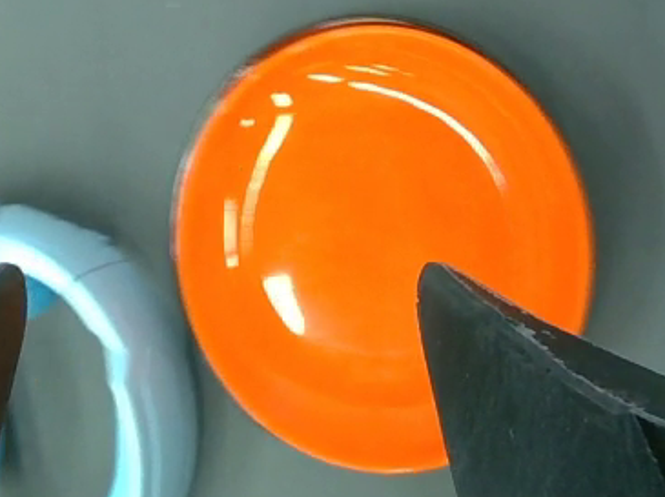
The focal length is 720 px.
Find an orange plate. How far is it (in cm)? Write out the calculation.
Pixel: (385, 239)
Edge pixels: (224, 384), (524, 92)
Apparent span = sqrt((524 - 224)**2 + (384 - 92)**2) = 419 px
Real span ~ 15.0 cm
Depth = focal length * real span / apparent span = 720 * 15.0 / 419 = 25.8 cm
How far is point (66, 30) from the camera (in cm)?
36.7
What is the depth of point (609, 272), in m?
0.22
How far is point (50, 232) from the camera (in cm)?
30.8
